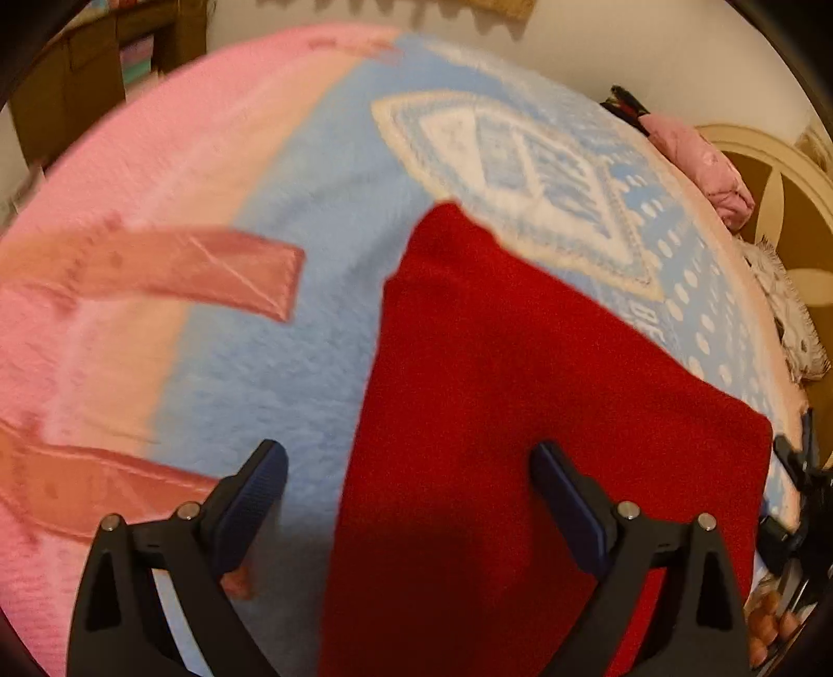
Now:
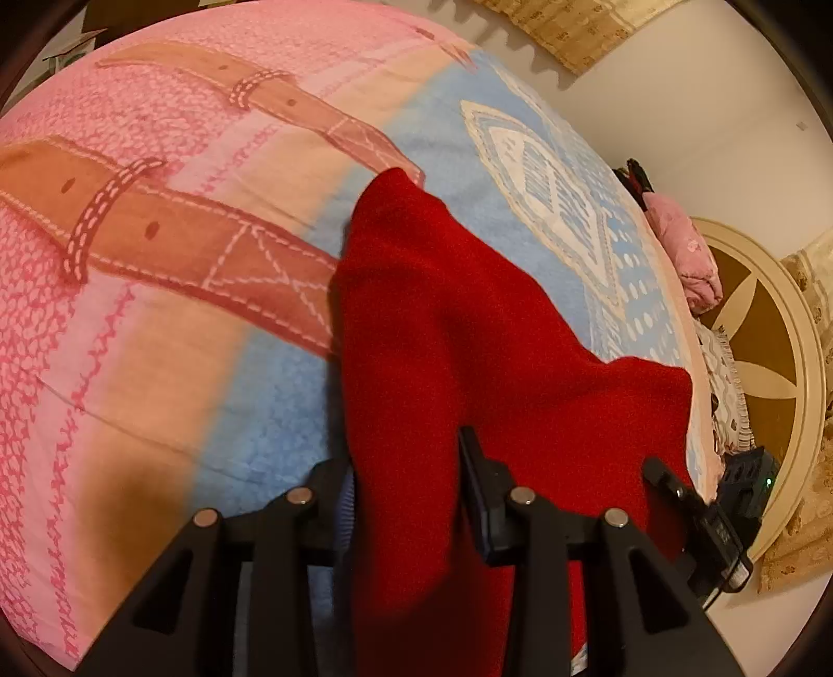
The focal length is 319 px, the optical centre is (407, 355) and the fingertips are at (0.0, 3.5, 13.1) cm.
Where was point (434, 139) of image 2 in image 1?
[324, 186]
